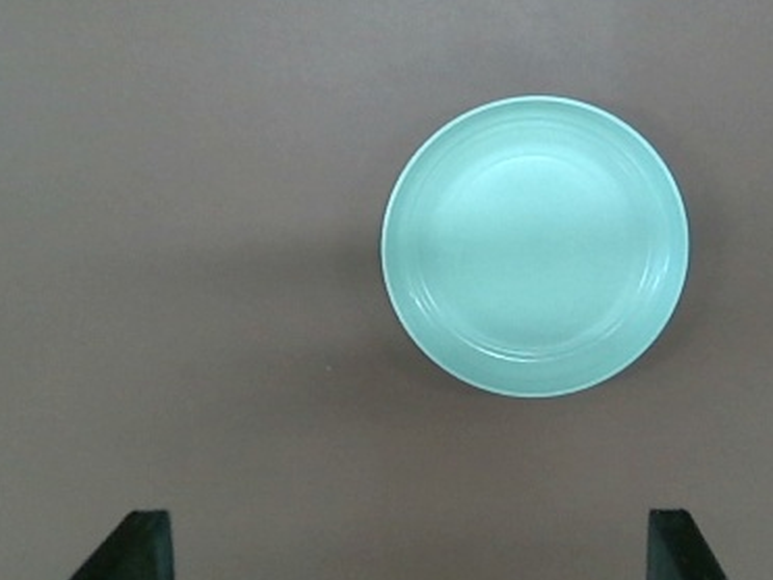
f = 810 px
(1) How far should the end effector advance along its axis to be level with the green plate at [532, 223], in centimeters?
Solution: About 37.9 cm
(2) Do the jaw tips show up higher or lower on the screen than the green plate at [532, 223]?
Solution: Lower
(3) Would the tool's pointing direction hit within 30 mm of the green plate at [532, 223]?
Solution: No
